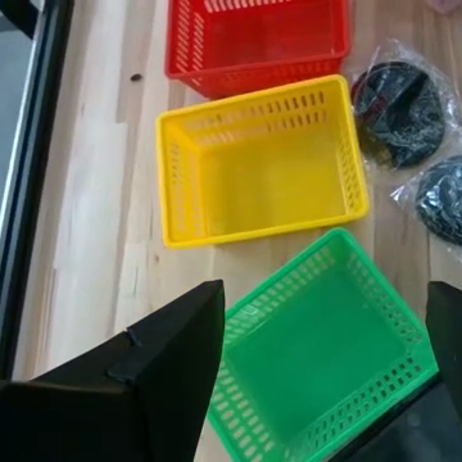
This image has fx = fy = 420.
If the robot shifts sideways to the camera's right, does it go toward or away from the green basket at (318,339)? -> toward
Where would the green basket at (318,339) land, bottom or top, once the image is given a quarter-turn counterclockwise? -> top
